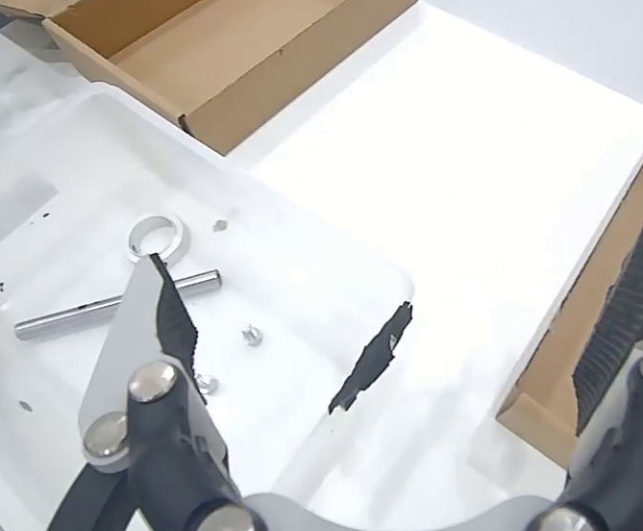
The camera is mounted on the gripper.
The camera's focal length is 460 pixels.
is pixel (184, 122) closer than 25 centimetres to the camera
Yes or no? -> No
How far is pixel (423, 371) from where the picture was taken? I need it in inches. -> 13.1 inches
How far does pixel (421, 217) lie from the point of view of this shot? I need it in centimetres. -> 38.7 centimetres
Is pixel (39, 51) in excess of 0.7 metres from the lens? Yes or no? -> No
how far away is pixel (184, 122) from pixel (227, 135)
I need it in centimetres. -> 4.7 centimetres
